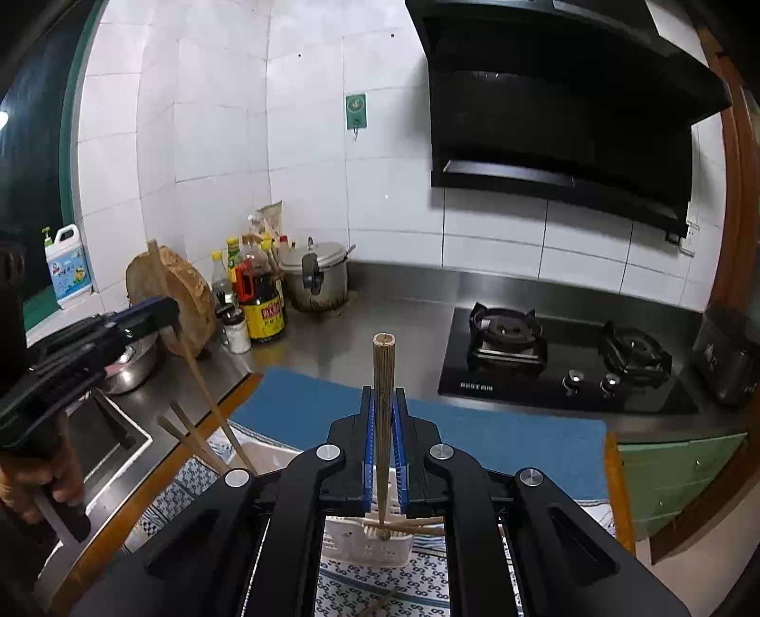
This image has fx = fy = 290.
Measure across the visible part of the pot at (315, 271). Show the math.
Physical span ≈ 22.1 cm
Edge pixels: (309, 311), (316, 243)
Span in the image = √((316 − 309)² + (311 − 243)²) = 68 px
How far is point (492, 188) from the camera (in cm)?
72.2
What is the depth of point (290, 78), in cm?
76.0
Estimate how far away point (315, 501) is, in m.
0.062
